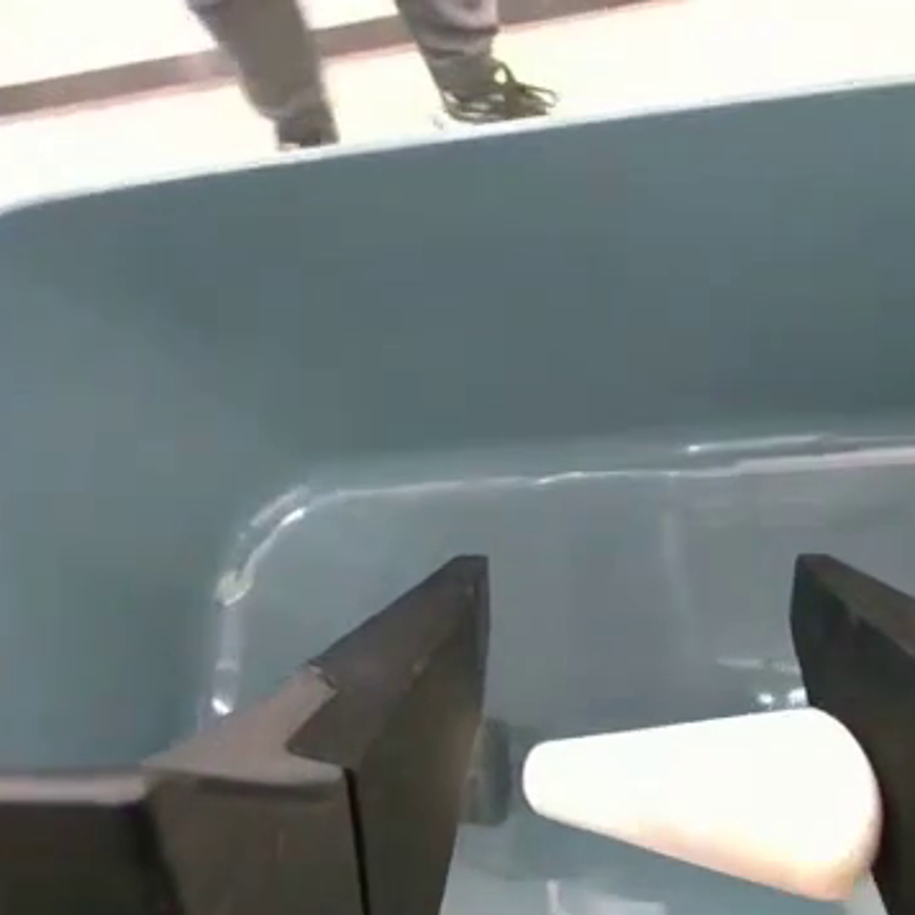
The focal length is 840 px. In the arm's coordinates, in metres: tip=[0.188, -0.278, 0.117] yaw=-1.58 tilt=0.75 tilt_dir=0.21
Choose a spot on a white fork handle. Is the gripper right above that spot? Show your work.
White fork handle: at (703, 793)
Where the gripper would land: (713, 687)
Offset right in the picture ≈ 0.004 m
Offset up in the picture ≈ -0.023 m
Picture right, in the arm's axes = (cos(yaw), sin(yaw)) = (cos(-1.58), sin(-1.58)) = (-0.009, -1.000)
Picture up, in the arm's axes = (-sin(yaw), cos(yaw)) = (1.000, -0.009)
Move = offset right * picture right + offset up * picture up = 0.004 * (-0.009, -1.000) + (-0.023) * (1.000, -0.009) = (-0.023, -0.004) m
New position = tip + move = (0.188, -0.278) + (-0.023, -0.004) = (0.165, -0.282) m
Length of the move = sqrt((-0.023)^2 + (-0.004)^2) = 0.023 m
Lined up (within 0.02 m)? 0.023 >= 0.02, so no
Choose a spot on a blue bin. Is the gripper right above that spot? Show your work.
Blue bin: at (613, 337)
Where the gripper would land: (713, 687)
Offset right in the picture ≈ -0.016 m
Offset up in the picture ≈ 0.073 m
Picture right, in the arm's axes = (cos(yaw), sin(yaw)) = (cos(-1.58), sin(-1.58)) = (-0.009, -1.000)
Picture up, in the arm's axes = (-sin(yaw), cos(yaw)) = (1.000, -0.009)
Move = offset right * picture right + offset up * picture up = -0.016 * (-0.009, -1.000) + 0.073 * (1.000, -0.009) = (0.073, 0.015) m
New position = tip + move = (0.188, -0.278) + (0.073, 0.015) = (0.261, -0.263) m
Length of the move = sqrt(0.073^2 + 0.015^2) = 0.075 m
Lined up (within 0.02 m)? 0.075 >= 0.02, so no
